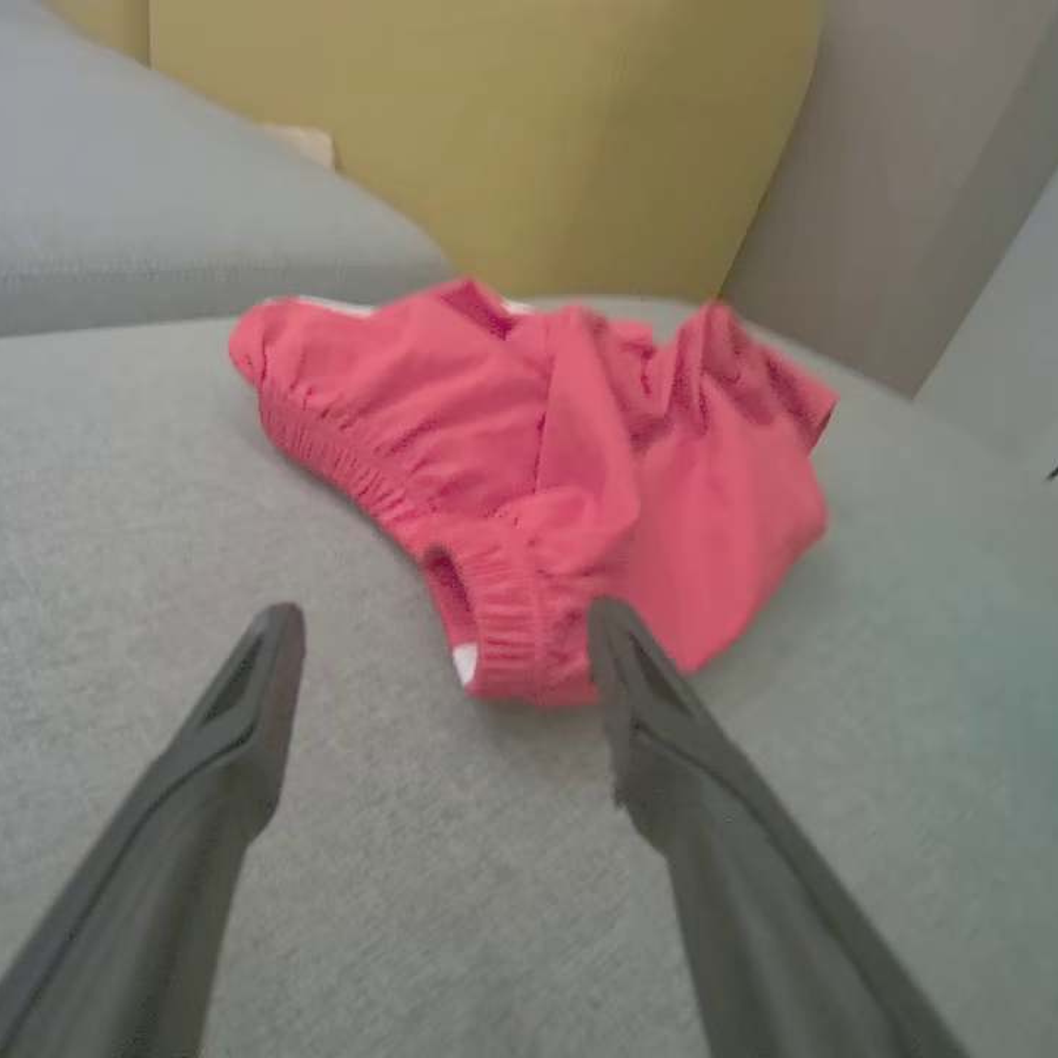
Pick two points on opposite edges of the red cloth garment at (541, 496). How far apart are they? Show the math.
Real span ≈ 17.4 cm
Opposite edges: (319, 475), (825, 523)
Span in pixels = √((825 - 319)² + (523 - 475)²) = 508 px
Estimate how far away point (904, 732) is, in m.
0.228
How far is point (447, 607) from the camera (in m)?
0.195
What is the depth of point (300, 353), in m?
0.252
